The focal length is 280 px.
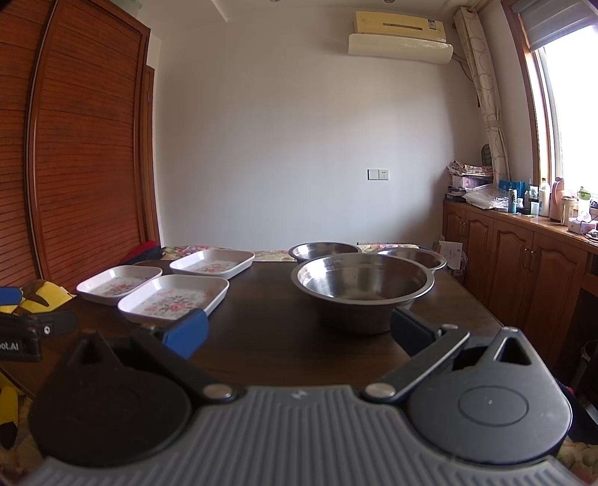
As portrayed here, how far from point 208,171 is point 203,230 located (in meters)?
0.514

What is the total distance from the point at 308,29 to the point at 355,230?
5.935 ft

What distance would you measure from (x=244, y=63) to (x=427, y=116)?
1604 mm

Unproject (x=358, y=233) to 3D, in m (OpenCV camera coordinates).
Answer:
(0.468, -0.110, 2.243)

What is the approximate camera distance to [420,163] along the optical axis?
207.0 centimetres

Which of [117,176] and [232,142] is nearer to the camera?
[117,176]

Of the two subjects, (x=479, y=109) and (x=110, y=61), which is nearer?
(x=110, y=61)

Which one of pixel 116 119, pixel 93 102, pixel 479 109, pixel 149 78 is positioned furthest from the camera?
pixel 479 109

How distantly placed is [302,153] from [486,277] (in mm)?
1631

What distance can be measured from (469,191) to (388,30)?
1.444 m

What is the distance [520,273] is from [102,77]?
223.7 cm

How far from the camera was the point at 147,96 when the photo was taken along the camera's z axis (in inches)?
45.98

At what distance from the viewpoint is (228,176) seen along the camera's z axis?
2.193 meters

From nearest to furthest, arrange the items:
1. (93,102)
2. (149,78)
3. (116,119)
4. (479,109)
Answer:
(93,102) → (116,119) → (149,78) → (479,109)

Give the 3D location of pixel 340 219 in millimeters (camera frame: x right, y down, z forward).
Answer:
(320, -220, 2224)

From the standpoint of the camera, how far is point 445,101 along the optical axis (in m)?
1.913

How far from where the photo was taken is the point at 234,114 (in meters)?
2.069

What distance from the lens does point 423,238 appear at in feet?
7.258

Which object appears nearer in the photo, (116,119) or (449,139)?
(116,119)

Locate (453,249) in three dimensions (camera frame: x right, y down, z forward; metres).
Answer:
(1.158, 0.017, 1.884)

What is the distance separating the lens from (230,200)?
88.19 inches

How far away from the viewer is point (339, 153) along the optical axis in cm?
210.2

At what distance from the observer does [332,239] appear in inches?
89.28
